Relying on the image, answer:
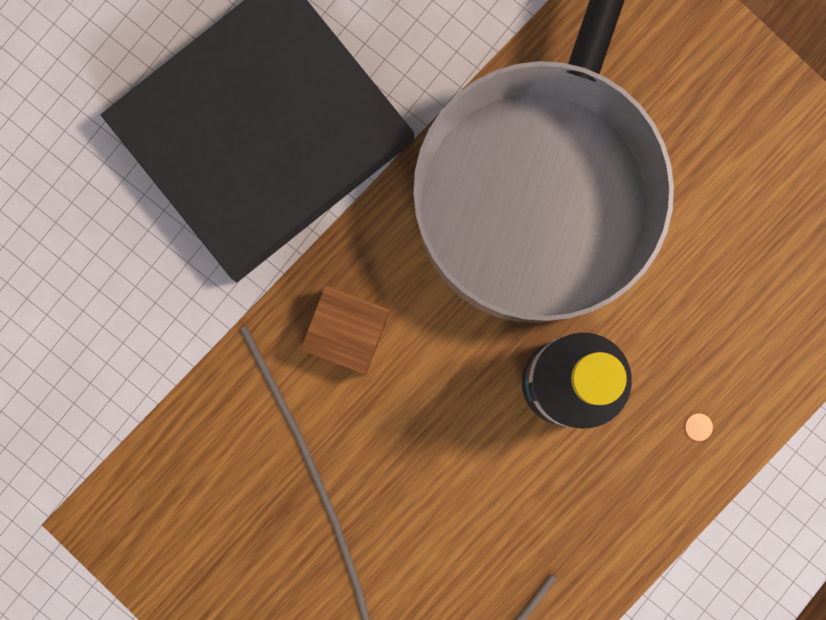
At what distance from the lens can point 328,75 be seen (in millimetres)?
1188

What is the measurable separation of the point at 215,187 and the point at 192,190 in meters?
0.016

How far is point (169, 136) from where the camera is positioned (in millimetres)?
1186

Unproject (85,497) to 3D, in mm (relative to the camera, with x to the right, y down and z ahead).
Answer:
(-229, 131, 1216)

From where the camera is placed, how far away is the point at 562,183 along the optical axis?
1224 mm

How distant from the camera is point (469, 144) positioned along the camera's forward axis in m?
1.225

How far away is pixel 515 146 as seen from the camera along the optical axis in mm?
1225

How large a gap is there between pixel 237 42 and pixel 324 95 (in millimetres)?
70

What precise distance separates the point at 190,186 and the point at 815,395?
46.0 cm

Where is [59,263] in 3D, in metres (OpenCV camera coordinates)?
(-0.250, -0.033, 1.225)

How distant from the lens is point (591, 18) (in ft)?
3.721

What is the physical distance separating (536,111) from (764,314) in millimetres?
215

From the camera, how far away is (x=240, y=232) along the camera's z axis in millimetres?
1183

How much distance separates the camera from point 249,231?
3.881 ft
